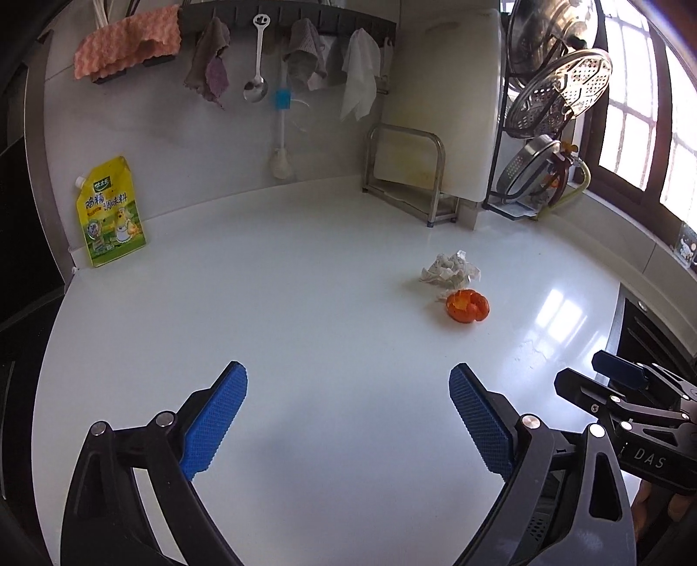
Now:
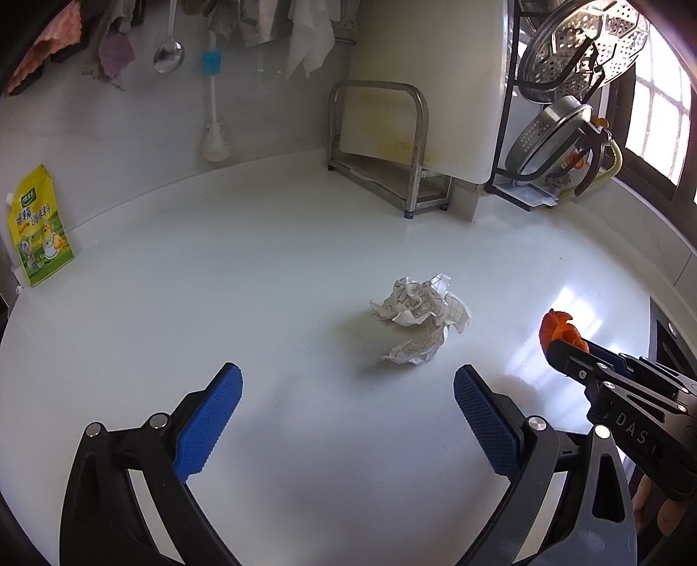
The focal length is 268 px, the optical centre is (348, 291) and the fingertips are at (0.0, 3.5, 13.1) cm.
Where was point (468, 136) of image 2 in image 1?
[471, 170]
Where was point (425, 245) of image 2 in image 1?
[443, 245]
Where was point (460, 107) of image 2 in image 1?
[466, 150]
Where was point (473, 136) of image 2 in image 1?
[474, 170]
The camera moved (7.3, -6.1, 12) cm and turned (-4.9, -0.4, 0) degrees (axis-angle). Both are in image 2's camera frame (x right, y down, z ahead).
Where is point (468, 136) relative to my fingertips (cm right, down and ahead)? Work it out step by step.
Same point in image 1: (471, 170)
Lens distortion: too large to triangulate
Depth by eye ≈ 21.7 cm
Right of the camera ≈ 12.1 cm
Down from the camera ≈ -15.6 cm
Offset = (right, down, depth) − fingertips = (12.1, -15.6, 21.7) − (0.0, 3.5, 13.1) = (12.1, -19.1, 8.6) cm
Between the fingers? no
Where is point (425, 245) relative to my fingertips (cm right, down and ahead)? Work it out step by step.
Same point in image 1: (443, 245)
Lens distortion: too large to triangulate
Depth by eye ≈ 28.3 cm
Right of the camera ≈ 8.5 cm
Down from the camera ≈ -5.0 cm
Offset = (right, down, depth) − fingertips = (8.5, -5.0, 28.3) − (0.0, 3.5, 13.1) = (8.5, -8.5, 15.2) cm
Between the fingers? no
